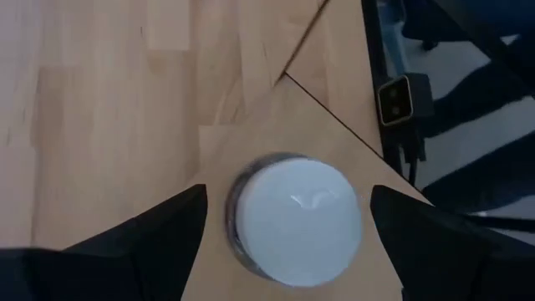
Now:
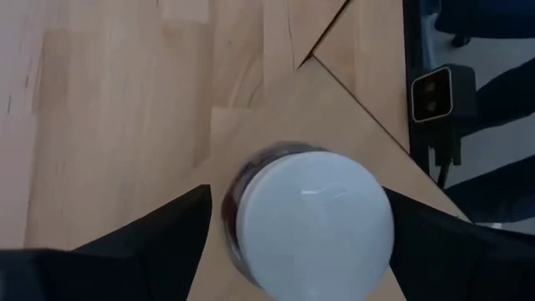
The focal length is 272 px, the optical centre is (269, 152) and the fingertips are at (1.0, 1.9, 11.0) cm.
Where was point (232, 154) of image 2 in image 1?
[222, 167]
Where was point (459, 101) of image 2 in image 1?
[417, 105]
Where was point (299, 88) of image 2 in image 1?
[276, 104]
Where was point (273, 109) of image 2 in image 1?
[255, 125]
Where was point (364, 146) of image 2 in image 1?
[339, 152]
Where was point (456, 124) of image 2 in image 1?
[418, 124]
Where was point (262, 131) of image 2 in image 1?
[247, 145]
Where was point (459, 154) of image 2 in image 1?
[423, 151]
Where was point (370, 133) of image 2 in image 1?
[343, 140]
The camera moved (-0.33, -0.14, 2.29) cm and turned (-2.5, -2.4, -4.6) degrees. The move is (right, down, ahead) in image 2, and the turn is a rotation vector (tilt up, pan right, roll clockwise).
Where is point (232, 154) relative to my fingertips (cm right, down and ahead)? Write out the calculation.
Same point in image 1: (222, 167)
Lens distortion: small
Corrected for the turn = (222, 167) rotated by (2.5, 2.4, 4.6) degrees = (233, 152)
Shift in y = 152 − 154 = -2 px, too small to triangulate
Depth ≈ 19.6 cm
Right of the camera = (x − centre x) × depth / focal length = (232 − 269) × 19.6 / 272 = -2.7 cm
Down from the camera = (y − centre y) × depth / focal length = (154 − 152) × 19.6 / 272 = 0.1 cm
Offset = (right, down, depth) − fingertips = (-2.7, 0.1, 19.6) − (1.0, 1.9, 11.0) = (-3.7, -1.8, 8.6) cm
If I closed now, would that point be between the fingertips? no
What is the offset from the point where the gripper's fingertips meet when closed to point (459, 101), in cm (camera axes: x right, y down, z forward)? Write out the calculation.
Same point in image 1: (417, 105)
Lens distortion: small
Corrected for the turn = (417, 105) rotated by (2.5, 2.4, 4.6) degrees = (437, 104)
Shift in x = 437 − 459 = -22 px
Pixels from centre = 437 − 269 = 168 px
Depth = (focal length × move right − pixels from centre × move ahead) / shift = (272 × (-0.33) − 168 × 2.29) / (-22) = (-89.76 − 384.72) / (-22) = -474.48 / (-22) = 21.6 cm
Right of the camera ≈ 15.3 cm
Down from the camera ≈ -4.1 cm
Offset = (right, down, depth) − fingertips = (15.3, -4.1, 21.6) − (1.0, 1.9, 11.0) = (14.3, -6.0, 10.6) cm
If I closed now, would that point be between the fingertips? no
